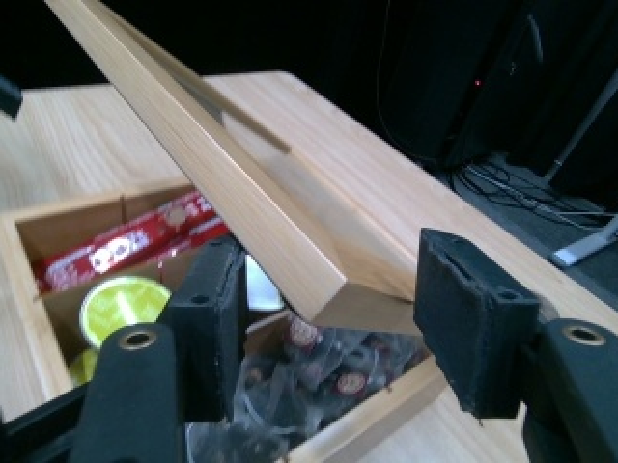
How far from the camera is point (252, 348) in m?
0.240

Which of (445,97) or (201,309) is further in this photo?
(445,97)

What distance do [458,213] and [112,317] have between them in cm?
41.6

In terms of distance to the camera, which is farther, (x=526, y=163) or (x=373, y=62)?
(x=526, y=163)

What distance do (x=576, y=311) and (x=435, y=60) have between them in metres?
1.326

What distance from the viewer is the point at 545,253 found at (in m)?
1.650

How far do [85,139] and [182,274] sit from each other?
284 mm

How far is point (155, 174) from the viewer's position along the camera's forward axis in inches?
17.41

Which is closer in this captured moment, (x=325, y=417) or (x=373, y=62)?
(x=325, y=417)

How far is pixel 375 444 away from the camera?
27.1 cm

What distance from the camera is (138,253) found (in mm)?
280

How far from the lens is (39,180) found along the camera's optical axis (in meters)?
0.397

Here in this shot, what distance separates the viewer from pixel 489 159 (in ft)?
7.097

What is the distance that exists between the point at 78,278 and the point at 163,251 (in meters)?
0.055

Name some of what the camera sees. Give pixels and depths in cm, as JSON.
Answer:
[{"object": "lid", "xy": [207, 164], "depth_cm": 10.4}]

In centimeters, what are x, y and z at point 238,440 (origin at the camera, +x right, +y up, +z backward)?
(-3.4, -10.1, -20.0)

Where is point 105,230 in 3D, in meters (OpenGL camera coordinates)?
(-0.149, 0.001, -0.302)

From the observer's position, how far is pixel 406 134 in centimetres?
174.1
